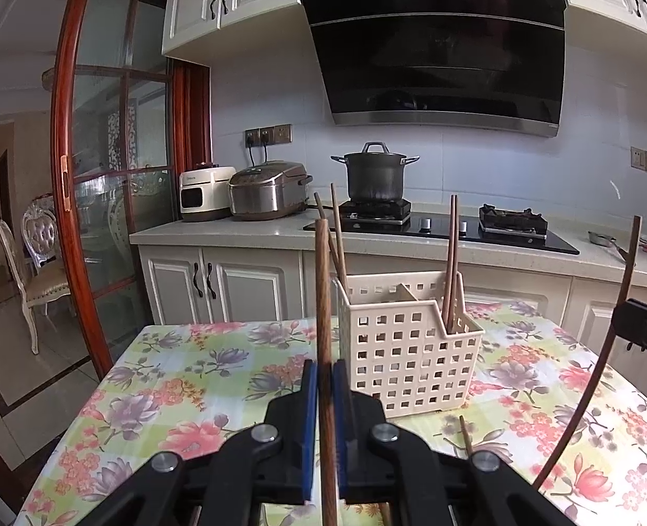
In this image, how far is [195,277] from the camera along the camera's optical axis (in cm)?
110.4

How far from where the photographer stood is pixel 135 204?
4.475 feet

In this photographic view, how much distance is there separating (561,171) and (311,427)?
143.2 cm

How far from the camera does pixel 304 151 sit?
1.433 meters

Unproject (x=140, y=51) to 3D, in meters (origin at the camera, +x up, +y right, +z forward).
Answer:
(1.081, -0.901, 1.163)

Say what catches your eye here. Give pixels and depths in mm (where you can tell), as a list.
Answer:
- glass door [117, 208]
- flowered table [180, 392]: 379 mm
- loose chopstick [466, 434]: 290 mm
- brown wooden chopstick [324, 313]
- pot [375, 172]: 987 mm
- white perforated utensil basket [406, 355]: 301 mm

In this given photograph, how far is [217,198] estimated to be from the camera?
1274mm

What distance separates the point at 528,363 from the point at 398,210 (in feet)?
2.181

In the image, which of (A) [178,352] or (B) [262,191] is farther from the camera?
(B) [262,191]

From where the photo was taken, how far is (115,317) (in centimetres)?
128.0

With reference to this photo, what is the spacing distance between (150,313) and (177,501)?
1.687m

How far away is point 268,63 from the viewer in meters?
1.363

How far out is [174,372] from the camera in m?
0.424

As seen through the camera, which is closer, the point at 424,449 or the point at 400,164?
the point at 424,449

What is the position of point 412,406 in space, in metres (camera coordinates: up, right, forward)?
(-0.157, 0.099, 0.323)

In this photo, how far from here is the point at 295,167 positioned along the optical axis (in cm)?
124.4

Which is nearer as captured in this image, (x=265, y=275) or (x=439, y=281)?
(x=439, y=281)

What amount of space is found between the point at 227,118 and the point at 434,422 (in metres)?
1.662
